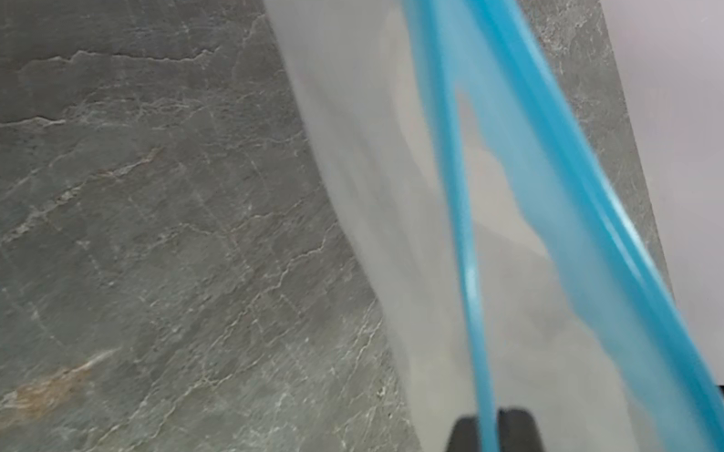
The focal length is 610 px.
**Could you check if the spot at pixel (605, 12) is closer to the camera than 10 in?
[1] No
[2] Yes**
[1] No

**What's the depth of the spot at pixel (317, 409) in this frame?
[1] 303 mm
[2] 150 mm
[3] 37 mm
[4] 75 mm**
[1] 303 mm

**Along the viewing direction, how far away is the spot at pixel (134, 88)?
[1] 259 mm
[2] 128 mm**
[1] 259 mm

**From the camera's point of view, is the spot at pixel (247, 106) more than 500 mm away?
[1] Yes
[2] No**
[2] No

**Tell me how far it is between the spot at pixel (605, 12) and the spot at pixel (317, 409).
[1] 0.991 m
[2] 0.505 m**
[2] 0.505 m

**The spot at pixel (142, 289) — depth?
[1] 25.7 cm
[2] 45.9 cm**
[1] 25.7 cm

